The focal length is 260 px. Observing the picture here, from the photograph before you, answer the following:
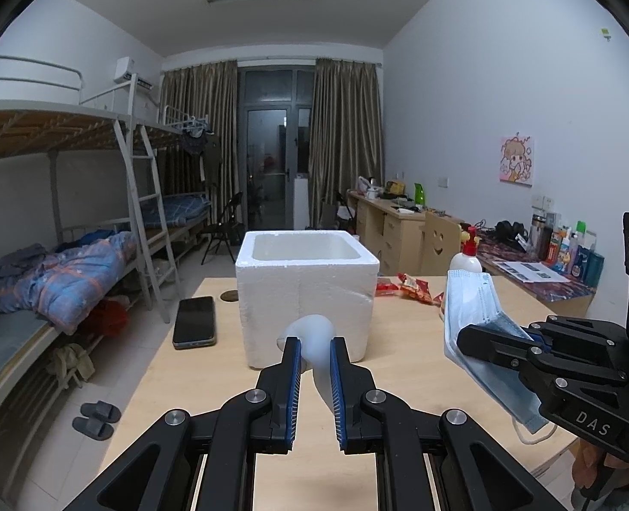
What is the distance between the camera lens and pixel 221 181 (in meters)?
3.50

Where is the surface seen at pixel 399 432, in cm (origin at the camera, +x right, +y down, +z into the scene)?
(2.4, 4.9, 6.0)

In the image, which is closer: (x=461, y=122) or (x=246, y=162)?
(x=461, y=122)

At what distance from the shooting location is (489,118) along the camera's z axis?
1371 millimetres

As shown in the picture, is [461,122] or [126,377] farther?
[461,122]

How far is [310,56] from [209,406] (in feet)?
13.93

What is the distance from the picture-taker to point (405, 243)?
181.3 cm

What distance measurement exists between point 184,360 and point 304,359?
1.063ft

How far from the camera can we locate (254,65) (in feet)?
10.28

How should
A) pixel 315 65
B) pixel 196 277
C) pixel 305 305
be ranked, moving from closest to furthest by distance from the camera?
pixel 305 305 → pixel 196 277 → pixel 315 65

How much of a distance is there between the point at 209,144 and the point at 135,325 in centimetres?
241.2

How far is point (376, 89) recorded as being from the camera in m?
3.30

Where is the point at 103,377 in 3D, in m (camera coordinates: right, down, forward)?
(-1.225, 0.671, 1.034)

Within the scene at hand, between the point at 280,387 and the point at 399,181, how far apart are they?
3357 mm

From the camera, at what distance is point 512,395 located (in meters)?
0.11

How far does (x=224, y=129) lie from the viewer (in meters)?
3.30

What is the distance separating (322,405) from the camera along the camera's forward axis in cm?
29.1
